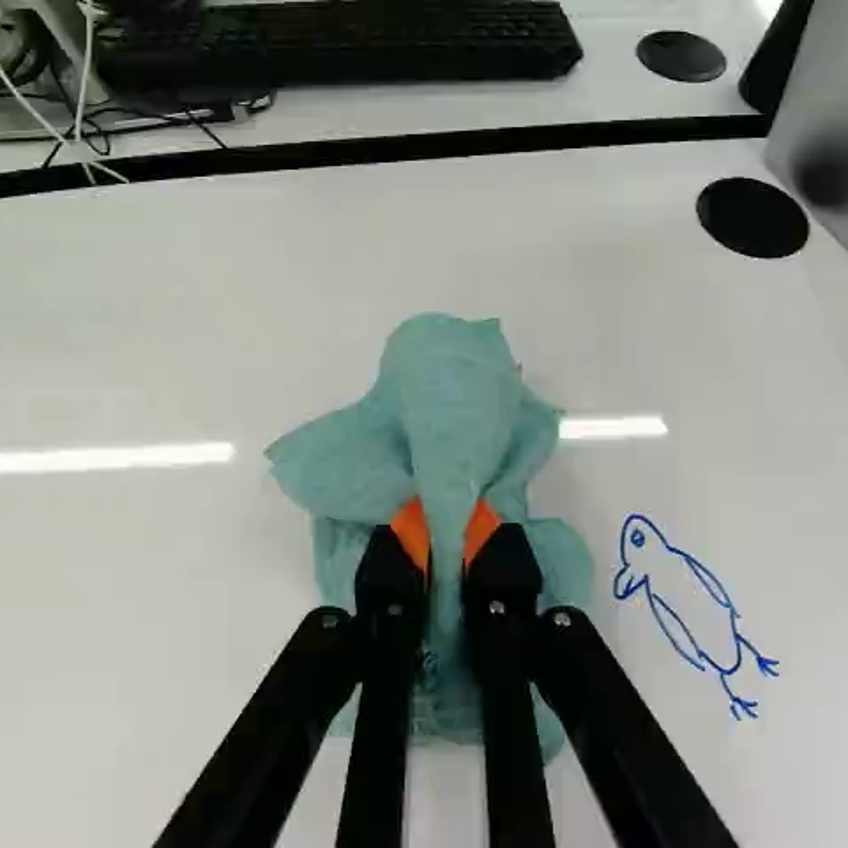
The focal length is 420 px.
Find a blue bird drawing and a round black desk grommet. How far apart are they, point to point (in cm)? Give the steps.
Blue bird drawing: pixel (691, 610), depth ~ 23.4 cm
Round black desk grommet: pixel (753, 216), depth ~ 34.1 cm
Offset in the image plane ~ 30.2 cm
Depth offset = 34.1 - 23.4 = 10.7 cm
Distance = sqrt(offset in the image plane**2 + depth offset**2) = sqrt(30.2**2 + 10.7**2) = 32.0 cm
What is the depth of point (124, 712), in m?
0.22
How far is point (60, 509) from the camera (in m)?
0.26
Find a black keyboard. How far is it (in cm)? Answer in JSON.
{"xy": [340, 43], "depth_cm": 37.6}
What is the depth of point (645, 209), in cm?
34.7
